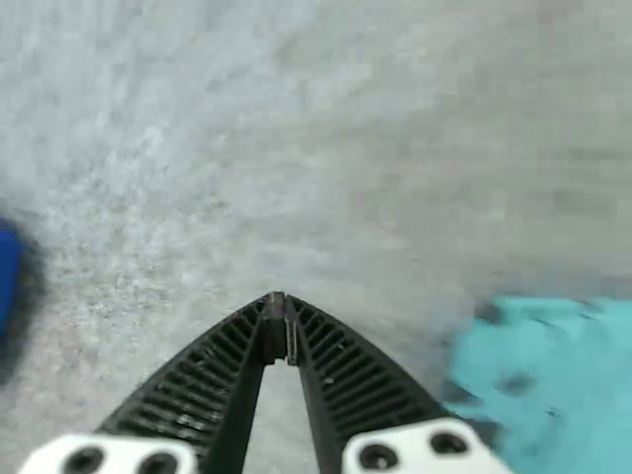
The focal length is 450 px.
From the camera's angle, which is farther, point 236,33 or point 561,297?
point 561,297

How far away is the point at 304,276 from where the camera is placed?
0.549 feet

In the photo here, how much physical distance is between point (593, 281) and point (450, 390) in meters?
0.069

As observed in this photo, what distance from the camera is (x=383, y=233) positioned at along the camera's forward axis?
0.540 ft

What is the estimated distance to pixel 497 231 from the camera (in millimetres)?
166

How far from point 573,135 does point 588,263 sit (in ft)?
0.159

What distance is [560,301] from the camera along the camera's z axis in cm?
17.2

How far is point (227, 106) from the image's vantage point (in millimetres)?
152

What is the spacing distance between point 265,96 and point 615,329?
6.32 inches

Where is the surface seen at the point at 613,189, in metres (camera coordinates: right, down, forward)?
(0.112, -0.016, 0.164)

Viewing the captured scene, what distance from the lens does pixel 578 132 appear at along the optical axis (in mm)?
159

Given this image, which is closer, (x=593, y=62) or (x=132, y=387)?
(x=593, y=62)

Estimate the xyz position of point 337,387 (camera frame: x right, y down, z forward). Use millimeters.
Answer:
(6, 31, 90)

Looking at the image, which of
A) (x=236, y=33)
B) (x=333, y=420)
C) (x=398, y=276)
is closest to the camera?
(x=333, y=420)

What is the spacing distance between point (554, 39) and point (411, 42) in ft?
0.159

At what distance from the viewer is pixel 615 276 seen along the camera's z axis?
0.564ft

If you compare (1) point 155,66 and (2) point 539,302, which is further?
(2) point 539,302

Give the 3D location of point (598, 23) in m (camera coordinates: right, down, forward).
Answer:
(0.099, -0.071, 0.151)

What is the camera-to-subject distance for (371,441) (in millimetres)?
73

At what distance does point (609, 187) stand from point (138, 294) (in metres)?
0.176

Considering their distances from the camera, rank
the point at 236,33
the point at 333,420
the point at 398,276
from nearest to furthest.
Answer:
1. the point at 333,420
2. the point at 236,33
3. the point at 398,276

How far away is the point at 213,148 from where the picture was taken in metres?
0.155

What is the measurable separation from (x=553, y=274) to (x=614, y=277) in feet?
0.080
